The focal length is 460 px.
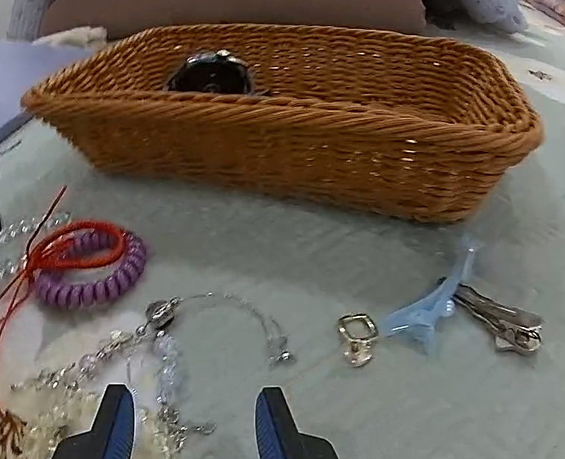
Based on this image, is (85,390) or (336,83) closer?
(85,390)

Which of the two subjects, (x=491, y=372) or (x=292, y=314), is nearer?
(x=491, y=372)

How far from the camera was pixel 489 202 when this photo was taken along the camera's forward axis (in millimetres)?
251

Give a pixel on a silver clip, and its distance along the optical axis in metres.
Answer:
(503, 323), 0.170 metres

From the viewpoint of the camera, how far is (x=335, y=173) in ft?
0.74

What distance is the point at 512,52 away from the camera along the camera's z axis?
580mm

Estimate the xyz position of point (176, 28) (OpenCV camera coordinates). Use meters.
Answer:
(-0.085, -0.177, 0.365)

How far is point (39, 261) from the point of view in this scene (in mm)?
197

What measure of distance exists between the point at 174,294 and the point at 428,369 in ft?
0.36

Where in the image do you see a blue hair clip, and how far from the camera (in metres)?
[428,308], 0.174 metres

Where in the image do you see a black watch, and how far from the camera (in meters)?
(212, 73), 0.278 meters

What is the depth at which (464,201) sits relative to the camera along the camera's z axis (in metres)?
0.21

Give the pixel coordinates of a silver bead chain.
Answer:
(121,352)

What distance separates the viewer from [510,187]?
265 mm

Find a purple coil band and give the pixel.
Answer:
[92,285]

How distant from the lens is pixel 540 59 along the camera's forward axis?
572 mm

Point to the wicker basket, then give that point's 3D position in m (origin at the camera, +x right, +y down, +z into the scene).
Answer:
(293, 135), at (0.006, -0.042, 0.203)

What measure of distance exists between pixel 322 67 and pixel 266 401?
291 millimetres

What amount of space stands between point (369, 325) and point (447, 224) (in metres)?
0.09

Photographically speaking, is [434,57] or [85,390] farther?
[434,57]

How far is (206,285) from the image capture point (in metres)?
0.20

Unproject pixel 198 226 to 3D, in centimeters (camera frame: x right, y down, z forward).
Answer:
(-4.3, -0.2, 23.2)

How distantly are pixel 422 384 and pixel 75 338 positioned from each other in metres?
0.14
